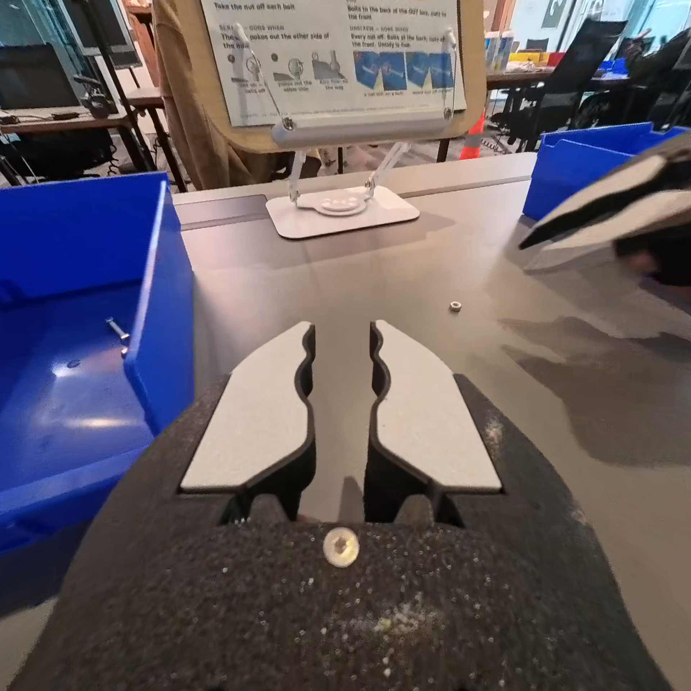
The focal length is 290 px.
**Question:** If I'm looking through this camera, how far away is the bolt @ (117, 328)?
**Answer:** approx. 27.2 cm

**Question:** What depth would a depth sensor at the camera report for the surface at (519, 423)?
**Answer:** approx. 20.3 cm

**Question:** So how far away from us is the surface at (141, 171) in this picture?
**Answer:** approx. 203.9 cm

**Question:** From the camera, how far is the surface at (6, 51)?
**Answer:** approx. 186.8 cm

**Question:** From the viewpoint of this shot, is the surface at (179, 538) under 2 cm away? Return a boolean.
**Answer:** false

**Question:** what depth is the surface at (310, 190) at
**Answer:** approx. 55.4 cm

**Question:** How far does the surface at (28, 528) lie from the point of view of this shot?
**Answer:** approx. 12.6 cm

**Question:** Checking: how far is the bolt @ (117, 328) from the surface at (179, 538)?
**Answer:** approx. 29.0 cm

